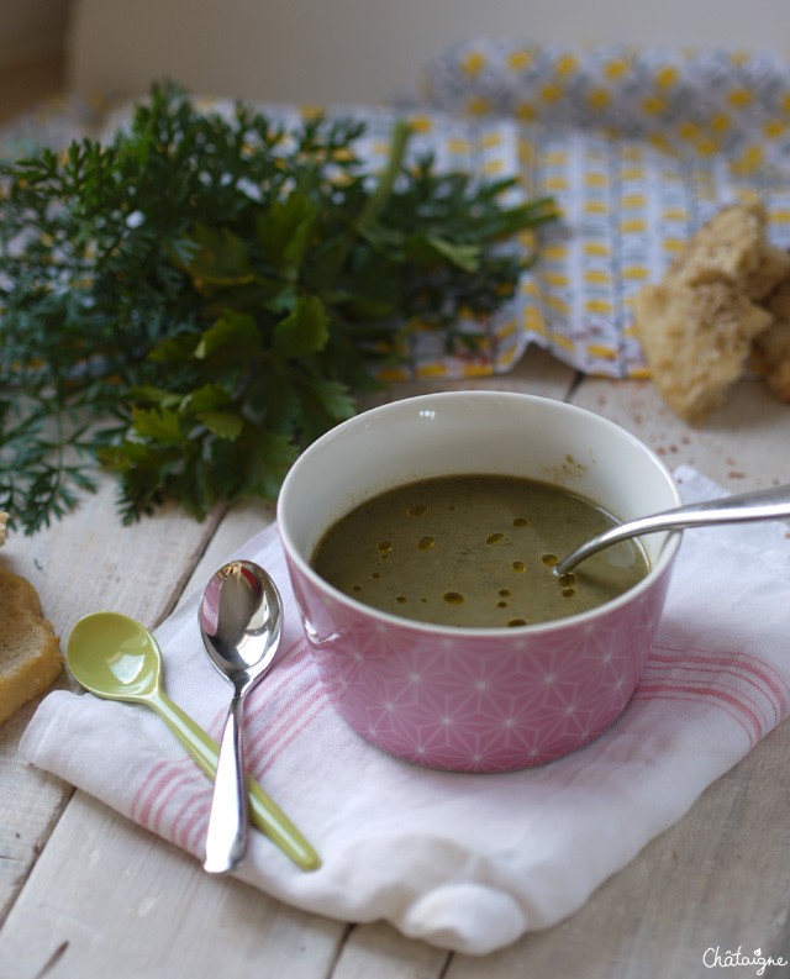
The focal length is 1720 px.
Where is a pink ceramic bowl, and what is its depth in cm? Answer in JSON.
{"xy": [474, 666], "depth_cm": 52.3}
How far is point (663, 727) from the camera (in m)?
0.566
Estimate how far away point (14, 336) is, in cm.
76.4
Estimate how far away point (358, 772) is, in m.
0.560
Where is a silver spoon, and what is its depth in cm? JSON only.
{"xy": [242, 664], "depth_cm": 59.8}
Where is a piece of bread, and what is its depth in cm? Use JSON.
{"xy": [696, 341], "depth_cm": 75.3}
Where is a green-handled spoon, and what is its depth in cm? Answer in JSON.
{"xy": [140, 682], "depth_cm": 59.8}
